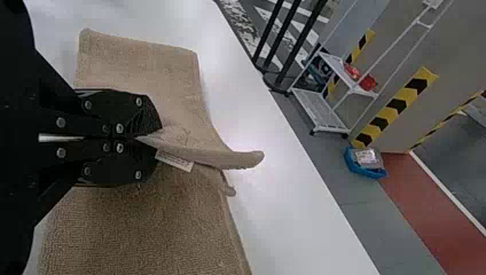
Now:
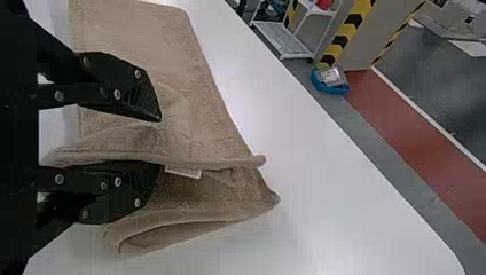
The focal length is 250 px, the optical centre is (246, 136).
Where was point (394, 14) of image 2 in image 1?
[441, 105]
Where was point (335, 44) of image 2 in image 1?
[374, 125]
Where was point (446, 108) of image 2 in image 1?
out of view
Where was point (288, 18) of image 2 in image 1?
[327, 90]
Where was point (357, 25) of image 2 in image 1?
[399, 111]
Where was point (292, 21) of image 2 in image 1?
[332, 94]
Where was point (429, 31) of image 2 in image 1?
[473, 121]
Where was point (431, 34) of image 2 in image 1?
[476, 125]
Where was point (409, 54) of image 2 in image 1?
[452, 142]
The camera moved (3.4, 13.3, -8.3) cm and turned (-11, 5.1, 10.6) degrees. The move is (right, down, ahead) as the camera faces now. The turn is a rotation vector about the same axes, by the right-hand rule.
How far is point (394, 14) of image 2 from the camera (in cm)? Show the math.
Match in image 1: (441, 105)
Lens distortion: small
Corrected for the turn = (441, 105) rotated by (11, -5.1, -10.6) degrees = (404, 24)
Parallax in x = 404 - 394 = 10 px
Pixels from centre = 404 - 246 = 158 px
Depth = (focal length * move right - pixels from centre * move ahead) / parallax = (250 * 3.4 - 158 * (-8.3)) / 10 = (850 - (-1311.4)) / 10 = 2161.4 / 10 = 216.1 cm
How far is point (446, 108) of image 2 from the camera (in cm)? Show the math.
Match in image 1: out of view, so can't triangulate
Estimated depth: about 270.0 cm
